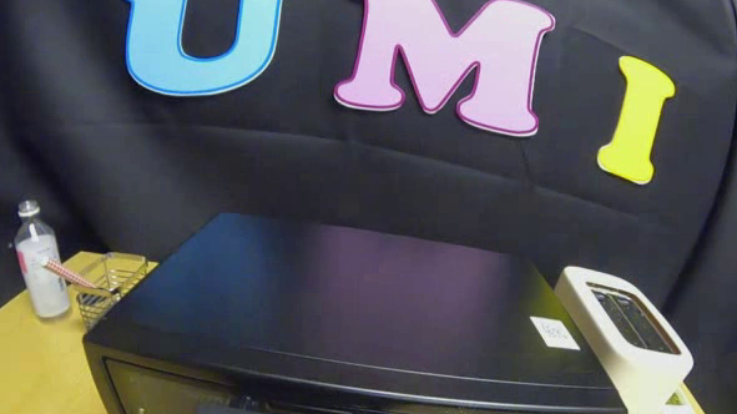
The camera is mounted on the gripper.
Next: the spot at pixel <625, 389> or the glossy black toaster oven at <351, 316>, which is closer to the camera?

glossy black toaster oven at <351, 316>

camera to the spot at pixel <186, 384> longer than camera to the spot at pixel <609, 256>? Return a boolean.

false

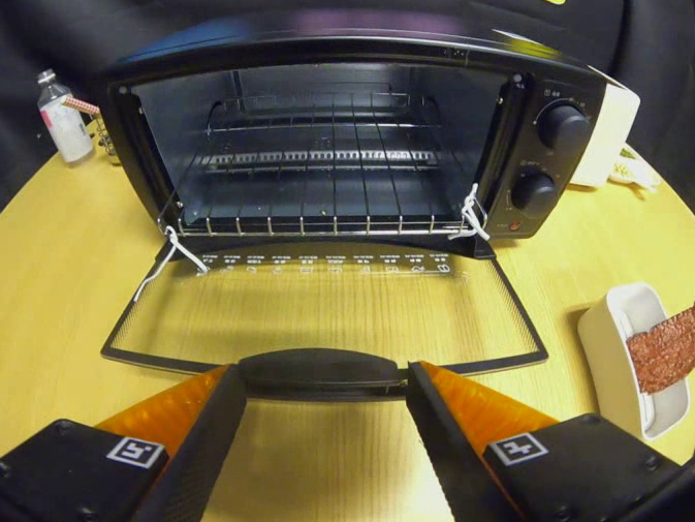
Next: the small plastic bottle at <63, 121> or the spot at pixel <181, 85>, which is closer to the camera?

spot at pixel <181, 85>

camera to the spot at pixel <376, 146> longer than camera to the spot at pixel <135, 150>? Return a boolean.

true

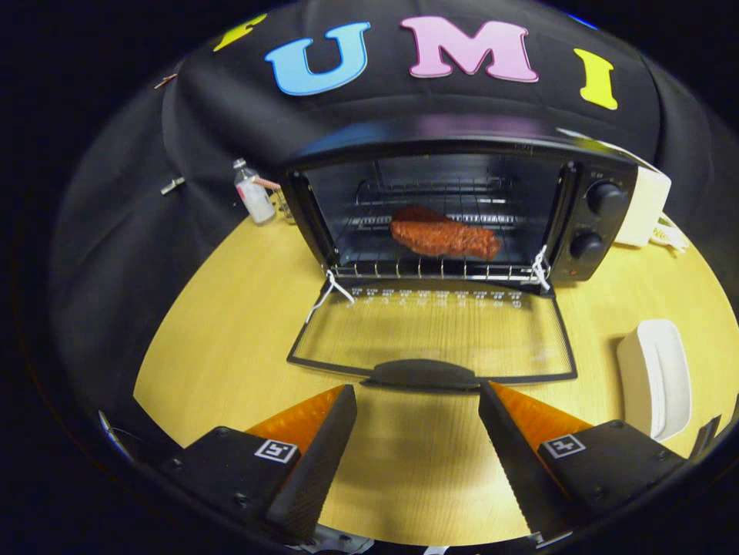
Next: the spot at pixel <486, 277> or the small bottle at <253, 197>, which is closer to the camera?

spot at pixel <486, 277>

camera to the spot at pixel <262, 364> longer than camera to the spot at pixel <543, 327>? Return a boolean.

true

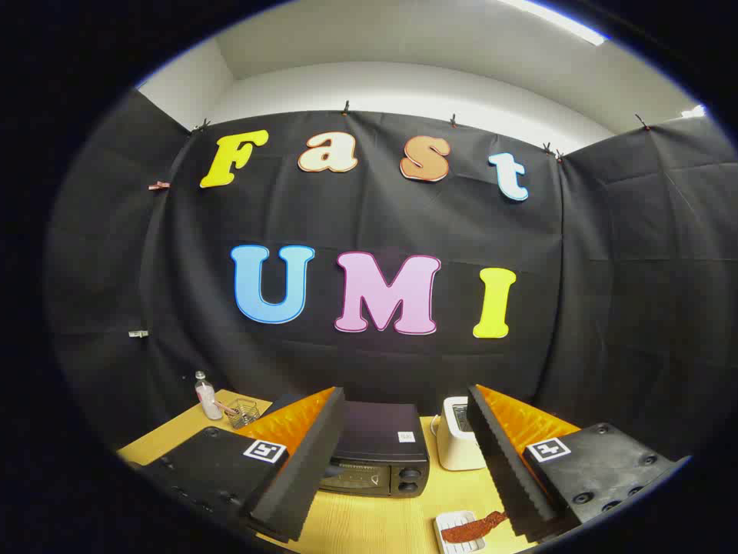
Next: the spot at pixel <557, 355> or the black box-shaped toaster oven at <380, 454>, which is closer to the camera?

black box-shaped toaster oven at <380, 454>

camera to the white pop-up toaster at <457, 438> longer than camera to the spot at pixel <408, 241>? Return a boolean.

false

